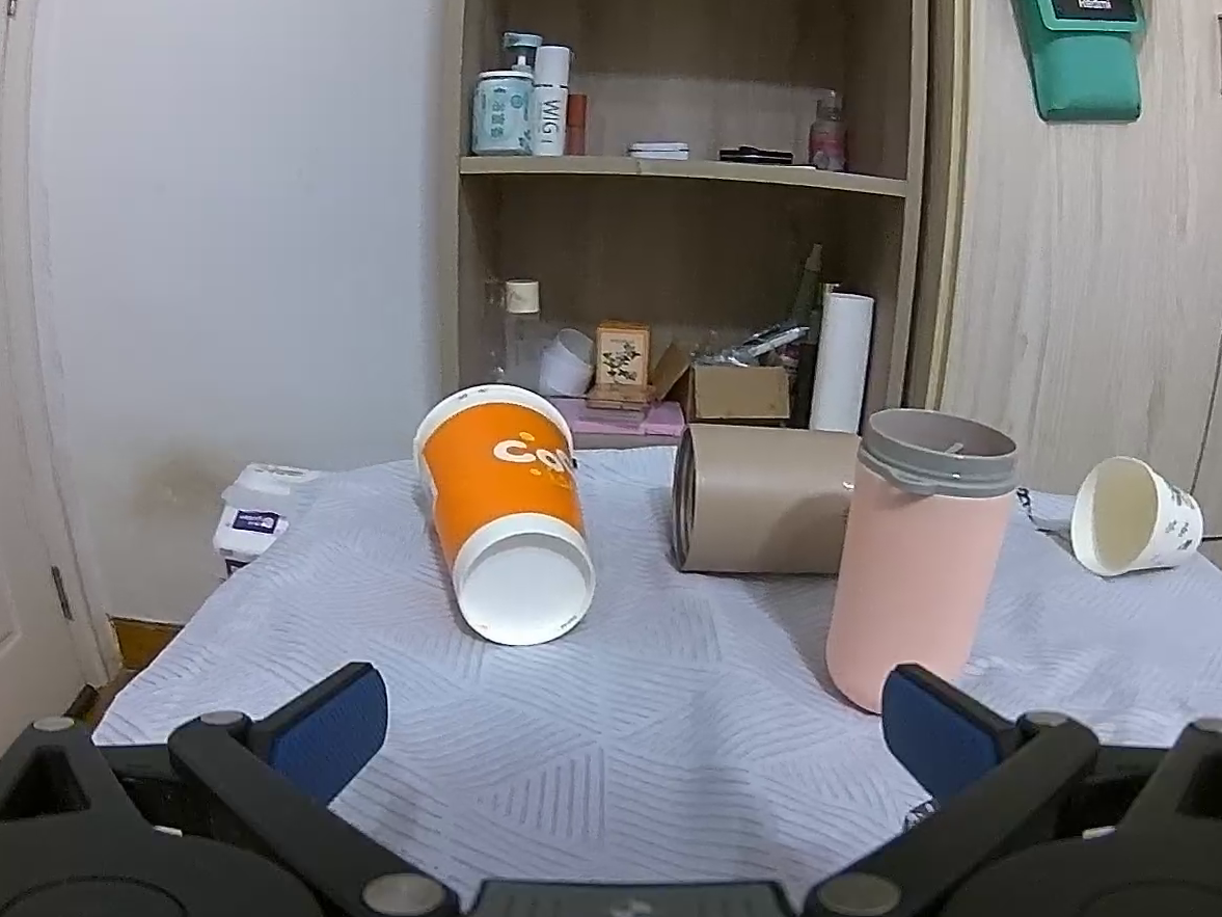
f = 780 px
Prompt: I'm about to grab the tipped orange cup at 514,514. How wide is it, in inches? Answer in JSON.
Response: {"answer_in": 2.7}

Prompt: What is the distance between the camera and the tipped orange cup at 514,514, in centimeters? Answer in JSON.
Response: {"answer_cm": 32.3}

